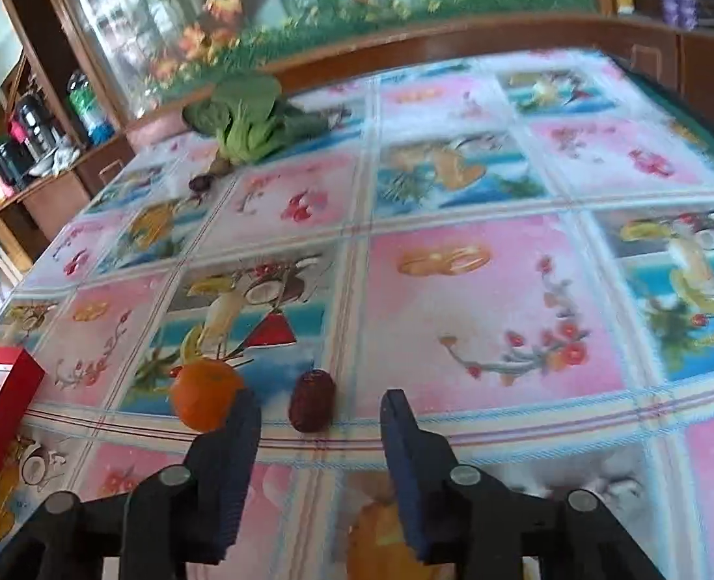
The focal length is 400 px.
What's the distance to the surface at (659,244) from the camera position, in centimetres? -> 18.9 centimeters
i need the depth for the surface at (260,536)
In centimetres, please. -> 13.4 centimeters
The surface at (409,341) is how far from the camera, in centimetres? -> 19.2 centimeters
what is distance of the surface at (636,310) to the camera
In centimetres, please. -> 16.5 centimeters
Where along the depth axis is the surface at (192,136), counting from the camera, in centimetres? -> 60.1 centimeters
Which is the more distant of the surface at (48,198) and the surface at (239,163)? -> The surface at (48,198)
